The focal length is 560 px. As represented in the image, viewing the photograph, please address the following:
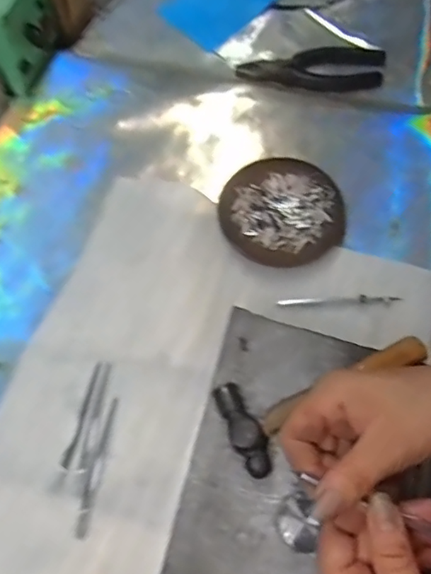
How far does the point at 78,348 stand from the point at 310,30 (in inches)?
18.09

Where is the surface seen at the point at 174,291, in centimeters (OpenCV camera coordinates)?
(-3.7, 0.4, 50.3)

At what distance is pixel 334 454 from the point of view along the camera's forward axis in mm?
336

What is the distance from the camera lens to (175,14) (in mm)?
679

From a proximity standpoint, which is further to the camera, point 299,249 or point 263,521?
point 299,249

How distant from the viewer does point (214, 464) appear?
39.5 cm

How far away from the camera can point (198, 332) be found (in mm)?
494

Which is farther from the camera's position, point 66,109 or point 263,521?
point 66,109

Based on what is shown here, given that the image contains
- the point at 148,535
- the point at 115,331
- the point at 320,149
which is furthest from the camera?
the point at 320,149

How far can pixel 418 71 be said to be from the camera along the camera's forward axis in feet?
2.03

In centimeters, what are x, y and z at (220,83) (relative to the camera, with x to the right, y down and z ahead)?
(0.5, -22.2, 59.5)

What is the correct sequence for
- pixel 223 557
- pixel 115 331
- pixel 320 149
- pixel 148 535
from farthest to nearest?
pixel 320 149, pixel 115 331, pixel 148 535, pixel 223 557

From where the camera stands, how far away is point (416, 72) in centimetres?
62.6

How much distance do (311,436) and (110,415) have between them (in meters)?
0.20

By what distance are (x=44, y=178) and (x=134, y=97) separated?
129 mm

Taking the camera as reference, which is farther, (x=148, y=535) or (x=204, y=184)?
(x=204, y=184)

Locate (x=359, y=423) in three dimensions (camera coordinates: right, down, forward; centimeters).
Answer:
(8.1, 7.7, 31.6)

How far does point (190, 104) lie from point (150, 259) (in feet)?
0.60

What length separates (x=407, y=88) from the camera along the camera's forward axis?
604mm

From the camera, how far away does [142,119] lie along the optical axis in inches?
22.66

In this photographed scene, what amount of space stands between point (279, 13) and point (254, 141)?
0.661 feet

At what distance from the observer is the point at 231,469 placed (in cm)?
39.3

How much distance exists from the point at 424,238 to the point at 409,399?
24.2 cm
